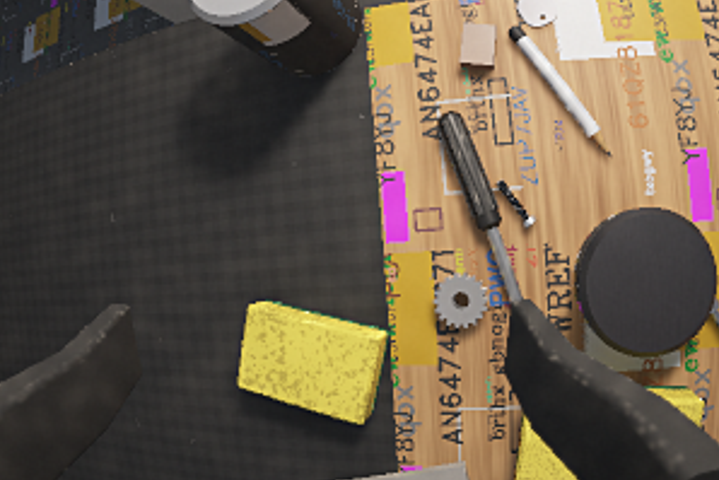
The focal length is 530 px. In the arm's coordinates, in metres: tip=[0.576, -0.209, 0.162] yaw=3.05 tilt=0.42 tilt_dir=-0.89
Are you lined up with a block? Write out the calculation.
Block: pixel (478, 47)
Spot straight below the gripper: (429, 282)
Gap right in the image ~ 0.037 m
Gap up in the image ~ 0.146 m
Image right, in the arm's axes = (cos(yaw), sin(yaw)) = (cos(3.05), sin(3.05)) = (-0.996, 0.091)
Image up, in the arm's axes = (-sin(yaw), cos(yaw)) = (-0.091, -0.996)
Move = gap right * image right + gap up * image up = 0.037 * (-0.996, 0.091) + 0.146 * (-0.091, -0.996) = (-0.050, -0.142) m
Target = tip + move = (0.576, -0.209) + (-0.050, -0.142) = (0.526, -0.351) m
Distance to move = sqrt((-0.050)**2 + (-0.142)**2) = 0.151 m
Lined up (within 0.02 m)? 0.151 >= 0.02, so no
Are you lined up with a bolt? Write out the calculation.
Bolt: pixel (515, 203)
Spot straight below the gripper: (429, 282)
Gap right in the image ~ 0.055 m
Gap up in the image ~ 0.048 m
Image right, in the arm's axes = (cos(yaw), sin(yaw)) = (cos(3.05), sin(3.05)) = (-0.996, 0.091)
Image up, in the arm's axes = (-sin(yaw), cos(yaw)) = (-0.091, -0.996)
Move = gap right * image right + gap up * image up = 0.055 * (-0.996, 0.091) + 0.048 * (-0.091, -0.996) = (-0.059, -0.043) m
Target = tip + move = (0.576, -0.209) + (-0.059, -0.043) = (0.517, -0.252) m
Distance to move = sqrt((-0.059)**2 + (-0.043)**2) = 0.073 m
Lined up (within 0.02 m)? 0.073 >= 0.02, so no
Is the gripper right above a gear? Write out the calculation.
Gear: pixel (452, 307)
Spot straight below the gripper: (429, 282)
Gap right in the image ~ 0.016 m
Gap up in the image ~ -0.014 m
Image right, in the arm's axes = (cos(yaw), sin(yaw)) = (cos(3.05), sin(3.05)) = (-0.996, 0.091)
Image up, in the arm's axes = (-sin(yaw), cos(yaw)) = (-0.091, -0.996)
Move = gap right * image right + gap up * image up = 0.016 * (-0.996, 0.091) + (-0.014) * (-0.091, -0.996) = (-0.015, 0.015) m
Target = tip + move = (0.576, -0.209) + (-0.015, 0.015) = (0.561, -0.194) m
Distance to move = sqrt((-0.015)**2 + 0.015**2) = 0.021 m
Lined up (within 0.02 m)? 0.021 >= 0.02, so no
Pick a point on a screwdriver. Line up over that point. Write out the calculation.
Screwdriver: pixel (476, 191)
Spot straight below the gripper: (429, 282)
Gap right in the image ~ 0.032 m
Gap up in the image ~ 0.055 m
Image right, in the arm's axes = (cos(yaw), sin(yaw)) = (cos(3.05), sin(3.05)) = (-0.996, 0.091)
Image up, in the arm's axes = (-sin(yaw), cos(yaw)) = (-0.091, -0.996)
Move = gap right * image right + gap up * image up = 0.032 * (-0.996, 0.091) + 0.055 * (-0.091, -0.996) = (-0.037, -0.052) m
Target = tip + move = (0.576, -0.209) + (-0.037, -0.052) = (0.539, -0.261) m
Distance to move = sqrt((-0.037)**2 + (-0.052)**2) = 0.064 m
Lined up already (within 0.02 m)? 0.064 >= 0.02, so no
